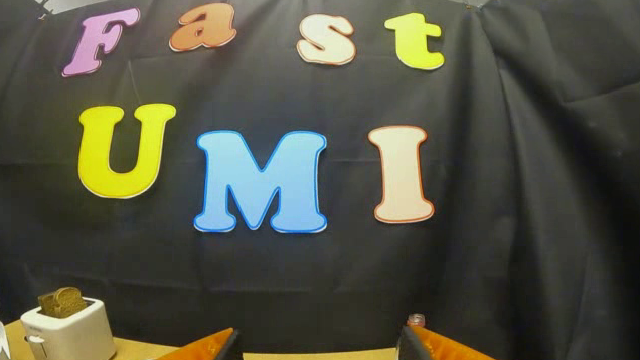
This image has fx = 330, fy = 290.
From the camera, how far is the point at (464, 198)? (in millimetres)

From the viewpoint of this photo, the point at (464, 198) is 860 millimetres away.

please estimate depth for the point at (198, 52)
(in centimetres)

The distance between the lens and the point at (198, 52) is 92.4 centimetres.

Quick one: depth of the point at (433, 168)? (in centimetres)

The distance between the lens and the point at (433, 168) is 89.3 centimetres.

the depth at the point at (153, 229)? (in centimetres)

The estimated depth of the point at (153, 229) from the camera is 79.0 centimetres.

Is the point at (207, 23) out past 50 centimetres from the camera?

yep

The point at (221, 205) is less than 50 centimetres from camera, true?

nope

